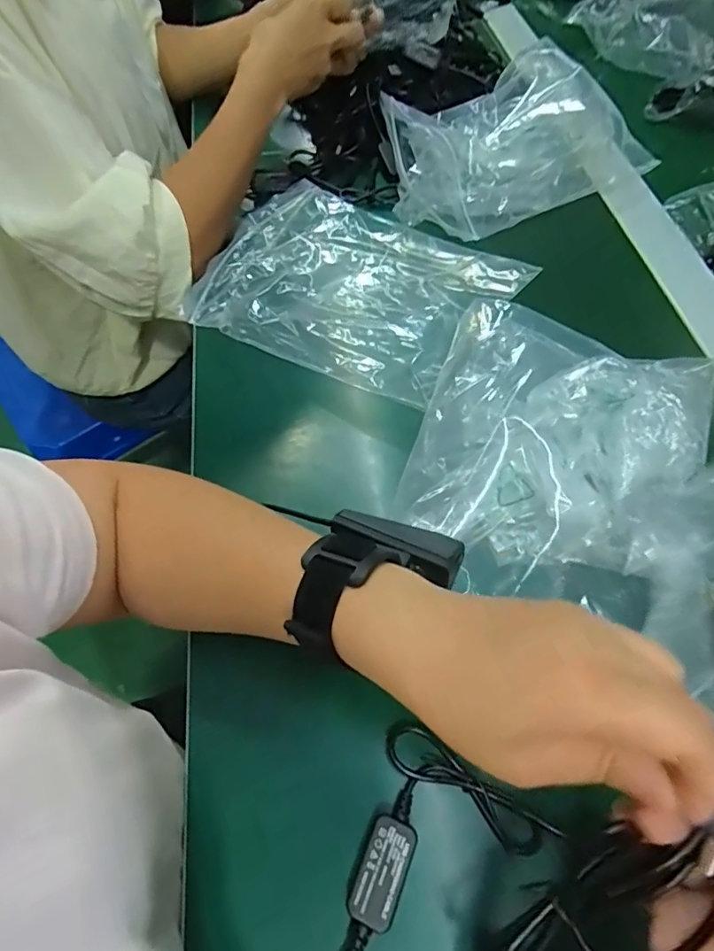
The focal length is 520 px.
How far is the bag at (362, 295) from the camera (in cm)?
43.0
